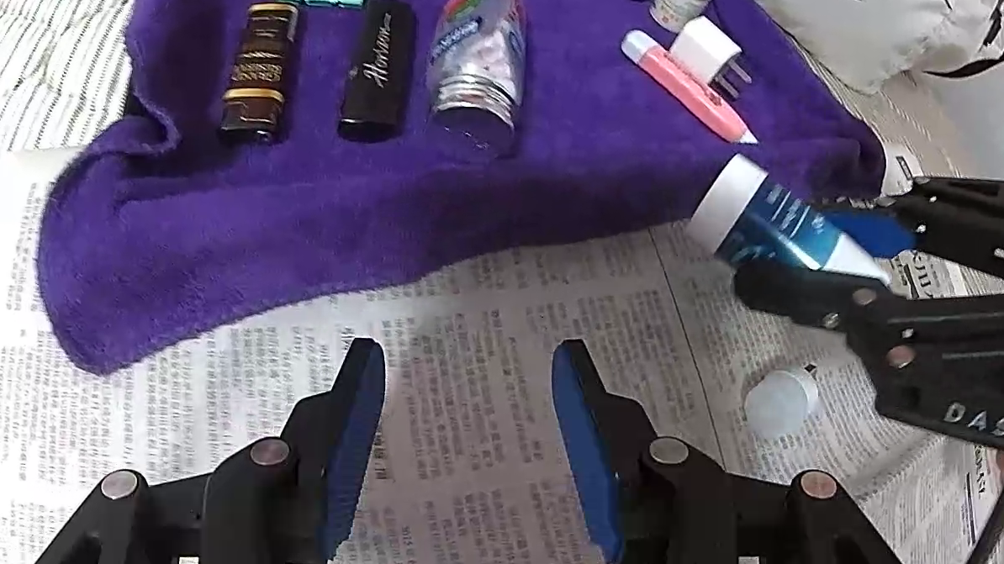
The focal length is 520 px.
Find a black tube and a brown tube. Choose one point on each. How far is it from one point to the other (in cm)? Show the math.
Black tube: pixel (380, 72), depth ≈ 19.3 cm
Brown tube: pixel (260, 72), depth ≈ 18.3 cm
Offset across the image ≈ 4.7 cm
Depth offset = 19.3 - 18.3 = 1.0 cm
Straight-line distance = √(offset across the image² + depth offset²) = √(4.7² + 1.0²) = 4.8 cm
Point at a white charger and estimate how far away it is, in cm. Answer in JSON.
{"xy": [708, 55], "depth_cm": 23.8}
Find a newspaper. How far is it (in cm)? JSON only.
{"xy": [477, 312], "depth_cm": 16.8}
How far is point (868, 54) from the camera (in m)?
0.297
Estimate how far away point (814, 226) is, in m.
0.142
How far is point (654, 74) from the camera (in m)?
0.243
